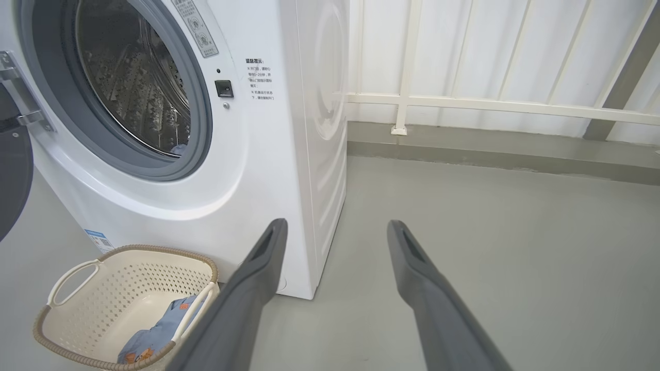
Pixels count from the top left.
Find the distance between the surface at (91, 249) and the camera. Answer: 72.4 centimetres
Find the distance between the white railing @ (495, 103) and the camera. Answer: 96.2 centimetres
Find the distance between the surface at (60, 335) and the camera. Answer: 41.8 centimetres
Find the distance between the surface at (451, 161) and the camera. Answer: 100.7 centimetres
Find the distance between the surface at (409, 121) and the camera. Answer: 119.8 centimetres
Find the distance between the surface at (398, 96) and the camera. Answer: 100.5 centimetres
